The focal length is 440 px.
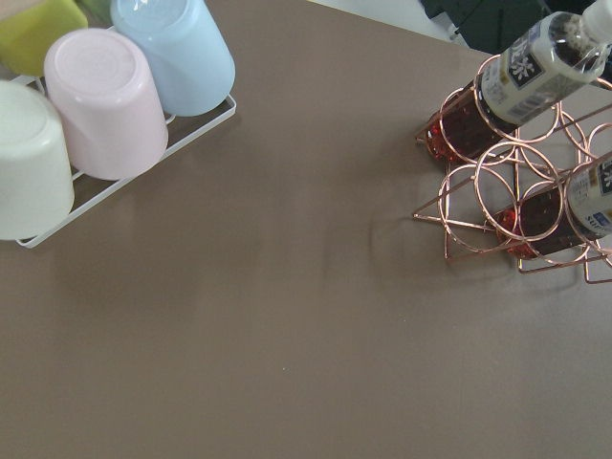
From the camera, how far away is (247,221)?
1.404ft

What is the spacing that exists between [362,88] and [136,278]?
1.017 feet

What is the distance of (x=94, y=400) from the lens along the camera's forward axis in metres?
0.364

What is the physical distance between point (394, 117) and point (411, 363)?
26.5cm

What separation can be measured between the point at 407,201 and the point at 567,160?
228 mm

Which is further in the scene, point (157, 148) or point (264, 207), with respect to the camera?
point (264, 207)

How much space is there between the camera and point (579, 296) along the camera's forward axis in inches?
19.80

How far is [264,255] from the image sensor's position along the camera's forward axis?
42.5 cm

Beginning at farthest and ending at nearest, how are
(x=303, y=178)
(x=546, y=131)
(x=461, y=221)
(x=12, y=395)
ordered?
(x=546, y=131)
(x=461, y=221)
(x=303, y=178)
(x=12, y=395)

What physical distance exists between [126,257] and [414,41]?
0.405 metres

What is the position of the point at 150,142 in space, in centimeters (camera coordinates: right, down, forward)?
(-11.9, -6.9, 33.8)

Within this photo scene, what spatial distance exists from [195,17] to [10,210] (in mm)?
184

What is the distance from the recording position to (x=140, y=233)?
402 millimetres

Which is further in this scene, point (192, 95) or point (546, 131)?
point (546, 131)

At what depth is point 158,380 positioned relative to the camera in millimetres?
378

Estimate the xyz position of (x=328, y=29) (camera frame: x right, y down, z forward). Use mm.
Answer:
(25, -230, 503)

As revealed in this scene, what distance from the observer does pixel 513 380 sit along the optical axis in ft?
1.512

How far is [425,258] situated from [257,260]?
6.93 inches

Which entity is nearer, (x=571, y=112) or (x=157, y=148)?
(x=157, y=148)

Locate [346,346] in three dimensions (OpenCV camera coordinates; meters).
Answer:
(0.038, 0.109, 0.424)

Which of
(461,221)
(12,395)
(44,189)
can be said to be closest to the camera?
(44,189)

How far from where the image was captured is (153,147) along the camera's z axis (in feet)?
1.136

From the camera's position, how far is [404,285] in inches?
17.84
